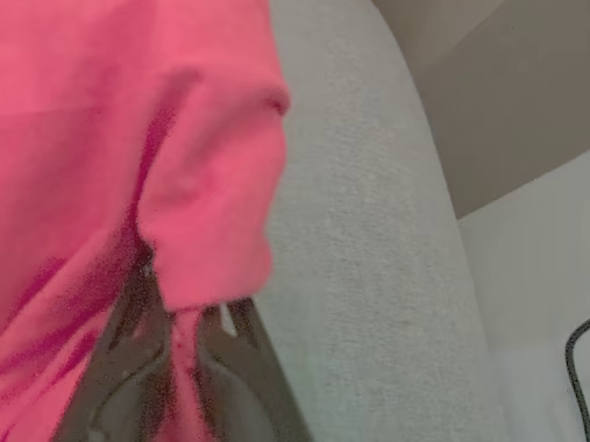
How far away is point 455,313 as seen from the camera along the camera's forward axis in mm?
297

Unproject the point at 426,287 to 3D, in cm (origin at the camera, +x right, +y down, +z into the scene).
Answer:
(6.2, 3.2, 29.5)

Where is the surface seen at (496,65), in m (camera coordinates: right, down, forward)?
(0.133, -0.105, 0.421)

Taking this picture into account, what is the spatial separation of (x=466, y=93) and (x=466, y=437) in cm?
26.2

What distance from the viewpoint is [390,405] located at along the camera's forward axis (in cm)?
24.6

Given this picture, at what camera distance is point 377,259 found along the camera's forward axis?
0.287 m

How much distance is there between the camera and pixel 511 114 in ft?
1.491

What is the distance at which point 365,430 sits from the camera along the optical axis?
23.2 cm

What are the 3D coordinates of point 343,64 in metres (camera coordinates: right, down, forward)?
(0.028, -0.093, 0.354)

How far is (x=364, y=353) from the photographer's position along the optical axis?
0.252 m

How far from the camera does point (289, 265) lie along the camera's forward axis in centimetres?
25.0

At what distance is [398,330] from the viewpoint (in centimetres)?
27.0

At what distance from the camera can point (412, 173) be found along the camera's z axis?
13.49 inches
